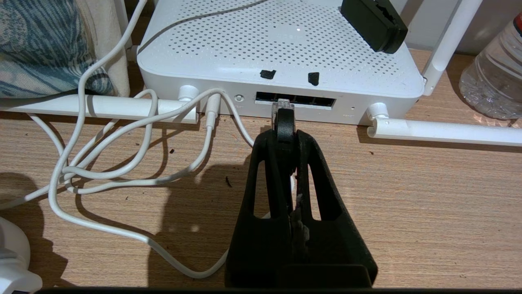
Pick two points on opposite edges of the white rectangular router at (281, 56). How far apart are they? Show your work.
Actual size ≈ 19.8 cm
Endpoints: (140, 45), (416, 67)
Size in pixels = √((416 − 140)² + (67 − 45)²) = 277 px
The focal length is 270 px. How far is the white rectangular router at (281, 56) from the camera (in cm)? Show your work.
Depth = focal length × actual size ÷ size in pixels = 270 × 19.8 ÷ 277 = 19.3 cm
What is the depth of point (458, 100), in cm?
23.6
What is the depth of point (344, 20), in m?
0.216
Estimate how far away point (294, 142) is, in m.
0.119
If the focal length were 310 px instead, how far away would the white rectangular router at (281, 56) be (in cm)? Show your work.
Depth = focal length × actual size ÷ size in pixels = 310 × 19.8 ÷ 277 = 22.2 cm
